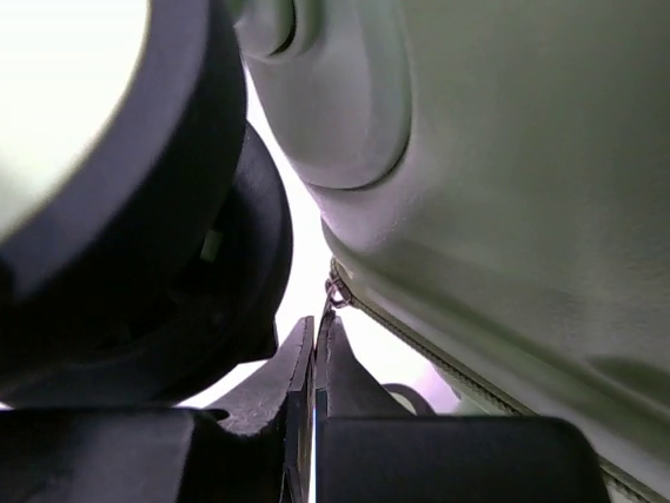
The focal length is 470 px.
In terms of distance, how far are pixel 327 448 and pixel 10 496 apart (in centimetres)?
2.1

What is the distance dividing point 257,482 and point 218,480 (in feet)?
0.045

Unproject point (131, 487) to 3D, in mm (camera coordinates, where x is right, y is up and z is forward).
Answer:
(-13, -15, 30)

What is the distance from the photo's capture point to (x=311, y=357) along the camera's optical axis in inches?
4.17

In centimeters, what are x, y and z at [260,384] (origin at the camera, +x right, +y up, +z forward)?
(-1.4, -2.5, 8.8)

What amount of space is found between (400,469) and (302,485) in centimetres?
2.7

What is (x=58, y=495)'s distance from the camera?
1.17 inches

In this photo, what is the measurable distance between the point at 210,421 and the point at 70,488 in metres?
0.011

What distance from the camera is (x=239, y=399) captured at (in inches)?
3.15

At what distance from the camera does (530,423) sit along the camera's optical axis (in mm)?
33

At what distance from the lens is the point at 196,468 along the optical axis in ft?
0.114

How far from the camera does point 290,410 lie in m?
0.077

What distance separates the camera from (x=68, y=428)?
3.3 cm

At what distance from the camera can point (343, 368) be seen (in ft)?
0.315

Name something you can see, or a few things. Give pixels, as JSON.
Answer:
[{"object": "zipper", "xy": [424, 350]}]
